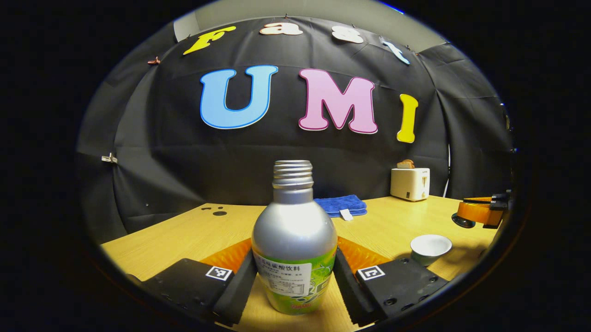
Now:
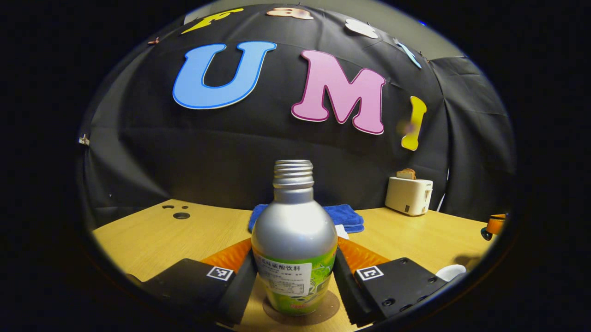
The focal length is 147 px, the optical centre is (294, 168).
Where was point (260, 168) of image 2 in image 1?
hidden
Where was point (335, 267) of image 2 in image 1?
on the gripper
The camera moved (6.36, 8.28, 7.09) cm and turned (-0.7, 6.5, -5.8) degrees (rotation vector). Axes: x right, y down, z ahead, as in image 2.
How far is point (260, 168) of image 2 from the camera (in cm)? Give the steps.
Match in image 1: hidden, so can't triangulate
Depth by eye ≈ 40.9 cm
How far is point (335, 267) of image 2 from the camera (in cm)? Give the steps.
Match in image 1: it moves with the camera, so can't triangulate
Depth by eye ≈ 8.7 cm
